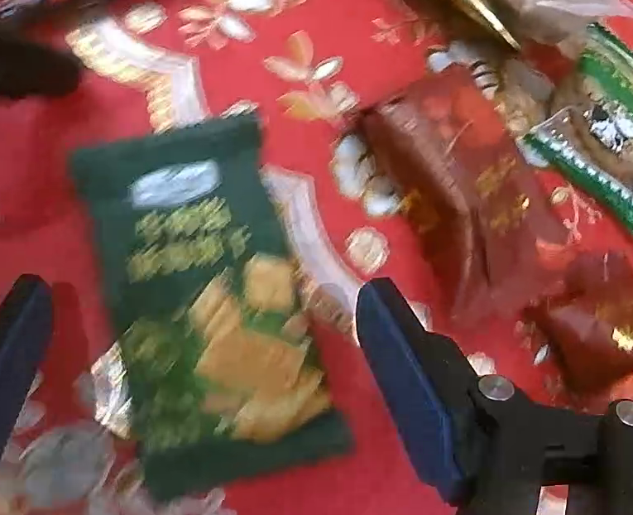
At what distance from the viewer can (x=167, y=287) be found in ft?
0.40

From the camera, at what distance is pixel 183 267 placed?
0.12 metres

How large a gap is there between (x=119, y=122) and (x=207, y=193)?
36 mm

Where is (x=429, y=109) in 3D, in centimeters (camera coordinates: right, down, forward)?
(3.3, -4.0, 13.9)

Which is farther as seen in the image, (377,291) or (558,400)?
(558,400)

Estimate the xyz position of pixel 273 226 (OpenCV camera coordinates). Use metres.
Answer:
(-0.011, -0.008, 0.132)

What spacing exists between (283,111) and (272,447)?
0.314ft

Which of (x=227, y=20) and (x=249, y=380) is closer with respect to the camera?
(x=249, y=380)

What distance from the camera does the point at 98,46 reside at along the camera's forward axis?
13.8cm

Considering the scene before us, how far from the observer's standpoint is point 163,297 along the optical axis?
0.399ft

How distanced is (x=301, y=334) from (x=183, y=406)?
3.4cm

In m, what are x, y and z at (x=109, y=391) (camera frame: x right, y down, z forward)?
(-0.050, 0.036, 0.120)

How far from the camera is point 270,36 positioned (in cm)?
15.4

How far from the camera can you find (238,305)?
0.12m

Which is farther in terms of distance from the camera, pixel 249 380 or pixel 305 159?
pixel 305 159

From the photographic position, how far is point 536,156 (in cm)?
16.9

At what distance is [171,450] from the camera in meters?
0.12

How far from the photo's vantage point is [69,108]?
0.13 metres

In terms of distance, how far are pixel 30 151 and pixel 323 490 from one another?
0.12 m

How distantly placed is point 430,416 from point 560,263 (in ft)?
0.28

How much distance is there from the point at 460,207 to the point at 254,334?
0.06m
